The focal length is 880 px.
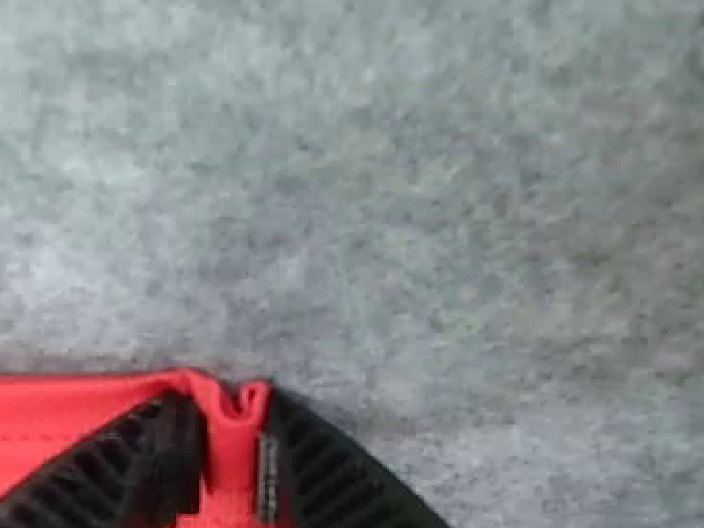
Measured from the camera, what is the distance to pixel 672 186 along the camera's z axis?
0.105 metres

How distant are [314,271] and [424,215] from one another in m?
0.015

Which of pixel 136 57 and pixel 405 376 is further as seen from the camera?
pixel 405 376

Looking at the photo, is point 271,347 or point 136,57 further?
point 271,347

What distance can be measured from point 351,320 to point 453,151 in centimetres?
2.6

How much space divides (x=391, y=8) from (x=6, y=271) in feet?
0.192

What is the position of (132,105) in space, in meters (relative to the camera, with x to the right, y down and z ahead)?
(-0.025, -0.018, 0.099)

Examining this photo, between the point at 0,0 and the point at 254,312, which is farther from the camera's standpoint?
the point at 254,312

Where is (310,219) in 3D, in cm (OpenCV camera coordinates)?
(-0.5, -0.5, 10.7)

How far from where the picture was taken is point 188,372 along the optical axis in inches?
4.63

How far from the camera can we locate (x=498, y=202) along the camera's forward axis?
106mm

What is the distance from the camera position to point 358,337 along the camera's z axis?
0.116m

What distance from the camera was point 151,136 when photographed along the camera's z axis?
0.101 m

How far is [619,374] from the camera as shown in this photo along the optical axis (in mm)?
119

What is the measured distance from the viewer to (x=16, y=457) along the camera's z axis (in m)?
0.121

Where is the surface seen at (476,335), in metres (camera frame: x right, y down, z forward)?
(0.016, 0.009, 0.116)

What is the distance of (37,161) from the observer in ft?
0.336

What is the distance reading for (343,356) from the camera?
0.386ft

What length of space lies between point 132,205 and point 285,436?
0.037m

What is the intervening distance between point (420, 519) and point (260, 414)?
27 mm

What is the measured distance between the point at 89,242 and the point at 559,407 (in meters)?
0.066
